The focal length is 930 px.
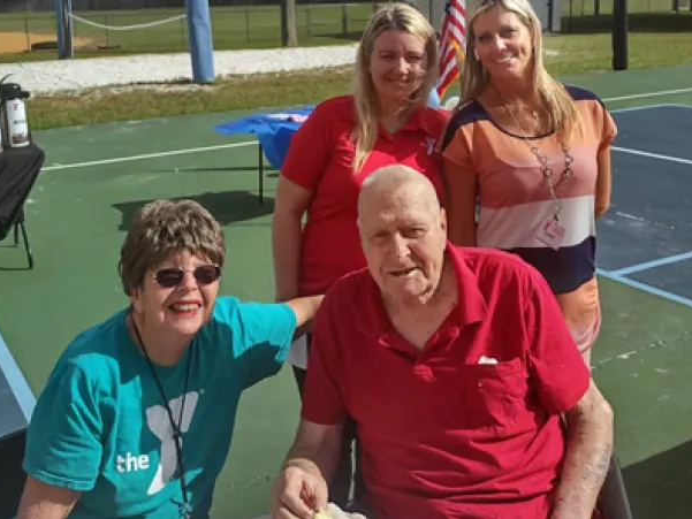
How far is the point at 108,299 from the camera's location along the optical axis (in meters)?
6.41

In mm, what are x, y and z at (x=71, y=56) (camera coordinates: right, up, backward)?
(-7472, 5527, -25609)

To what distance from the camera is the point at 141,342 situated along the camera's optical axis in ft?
7.69

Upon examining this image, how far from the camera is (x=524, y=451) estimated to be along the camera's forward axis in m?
2.43

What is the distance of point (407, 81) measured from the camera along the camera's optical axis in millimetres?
2937

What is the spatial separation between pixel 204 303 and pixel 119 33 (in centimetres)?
4025

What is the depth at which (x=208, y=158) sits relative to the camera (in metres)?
11.3

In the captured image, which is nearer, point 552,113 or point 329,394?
point 329,394

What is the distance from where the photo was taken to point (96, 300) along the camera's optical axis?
21.0ft

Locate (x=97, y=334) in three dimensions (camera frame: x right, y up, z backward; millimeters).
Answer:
(-619, -186, -2337)

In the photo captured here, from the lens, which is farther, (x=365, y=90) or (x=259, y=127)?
(x=259, y=127)

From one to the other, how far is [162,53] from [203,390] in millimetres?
26109

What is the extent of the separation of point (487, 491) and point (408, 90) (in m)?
1.27

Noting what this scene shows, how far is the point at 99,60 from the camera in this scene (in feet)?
73.1

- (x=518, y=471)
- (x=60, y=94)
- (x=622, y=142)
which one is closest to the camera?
(x=518, y=471)

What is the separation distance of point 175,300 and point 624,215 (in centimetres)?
674

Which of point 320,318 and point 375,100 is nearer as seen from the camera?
point 320,318

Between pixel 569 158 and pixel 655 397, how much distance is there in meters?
2.23

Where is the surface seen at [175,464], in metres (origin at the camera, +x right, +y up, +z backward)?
(-0.44, -0.52, -2.40)

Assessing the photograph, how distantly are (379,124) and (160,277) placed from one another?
3.35 feet

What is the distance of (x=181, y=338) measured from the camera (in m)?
2.35

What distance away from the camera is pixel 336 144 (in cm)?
296

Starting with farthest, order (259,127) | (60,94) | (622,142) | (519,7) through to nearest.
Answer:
(60,94) → (622,142) → (259,127) → (519,7)
